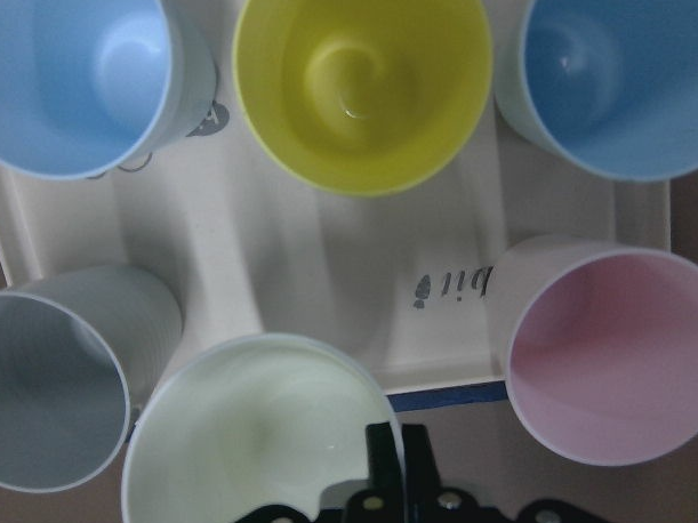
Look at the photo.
The spot at (564, 53) sits deeper in the scene than the spot at (673, 436), by 5 centimeters.
Between the spot at (54, 82) and the spot at (297, 200), the more distant from the lens is the spot at (297, 200).
Measured from the camera, the spot at (219, 143) is 24 centimeters away.
The depth at the spot at (259, 400) is 20 centimeters.
